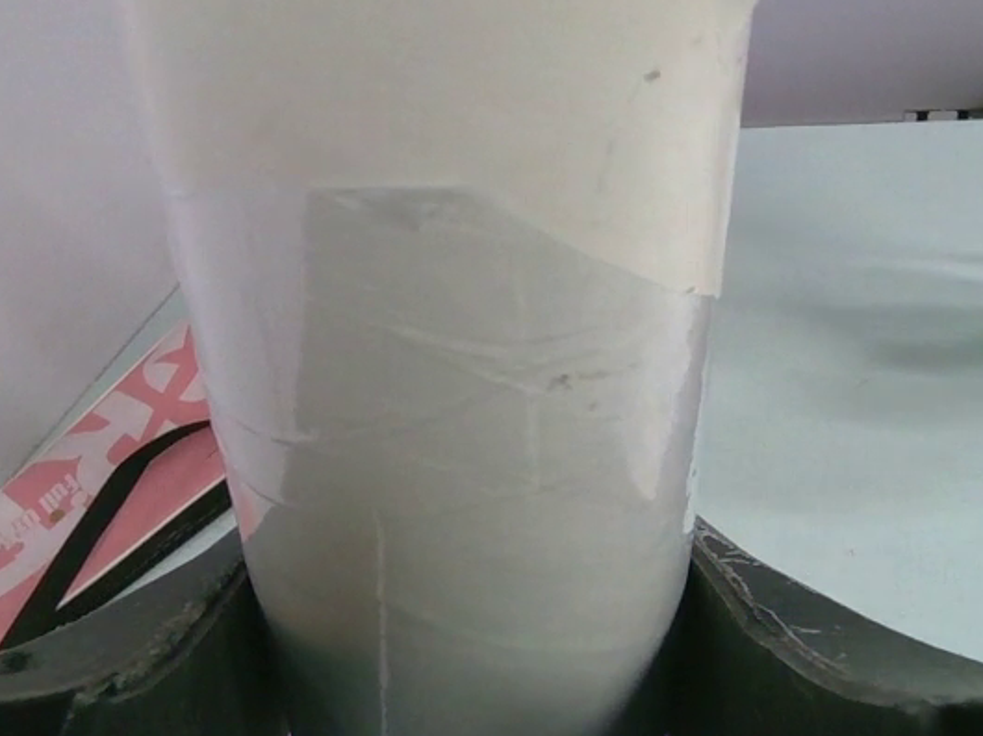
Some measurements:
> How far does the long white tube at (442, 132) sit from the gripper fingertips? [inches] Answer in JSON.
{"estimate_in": 3.8}
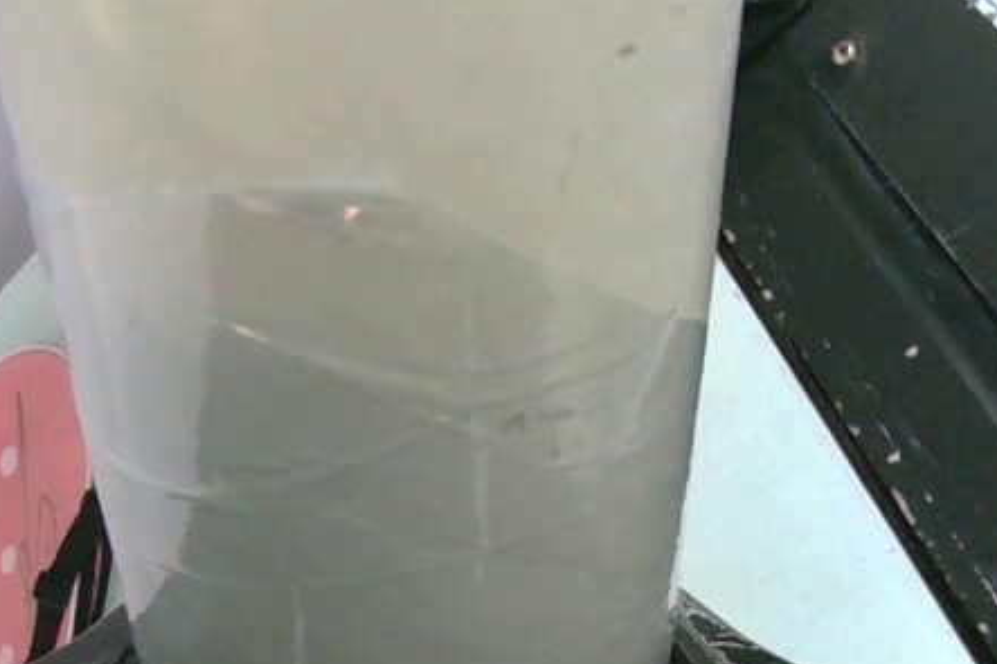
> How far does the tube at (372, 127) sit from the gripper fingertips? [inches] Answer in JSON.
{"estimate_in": 3.9}
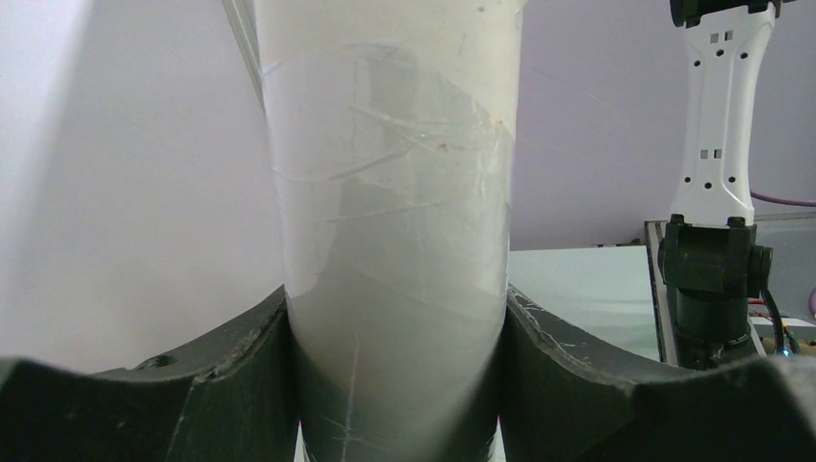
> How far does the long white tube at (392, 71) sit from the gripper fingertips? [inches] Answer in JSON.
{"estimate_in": 3.5}
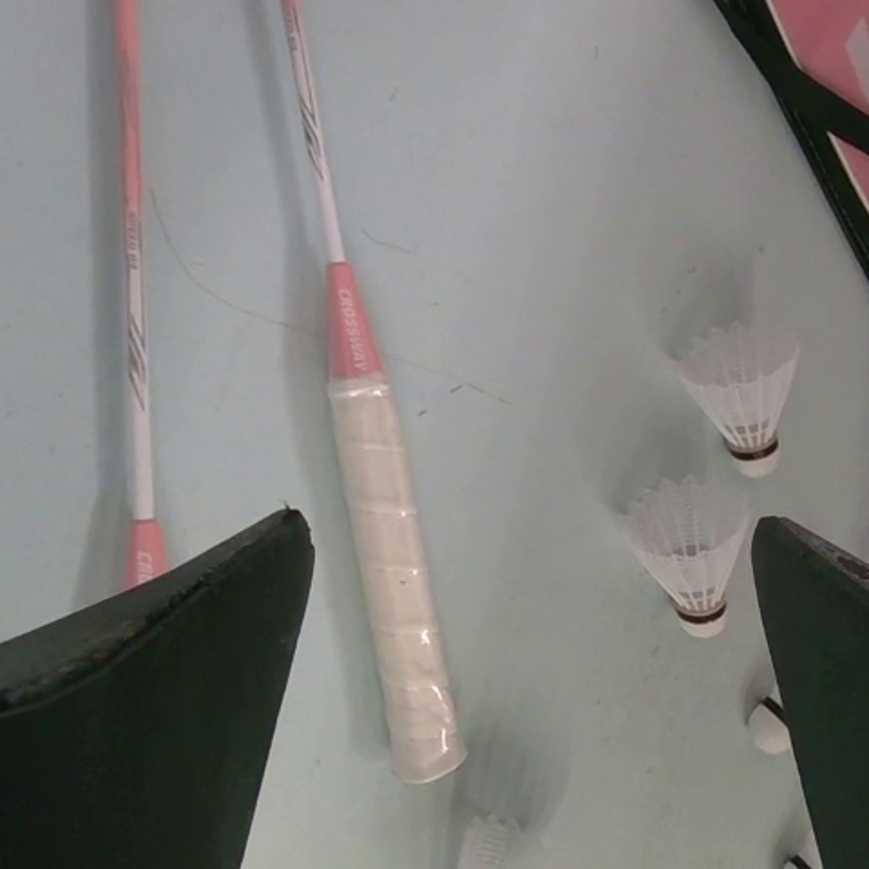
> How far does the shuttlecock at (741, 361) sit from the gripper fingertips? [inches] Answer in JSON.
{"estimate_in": 10.5}
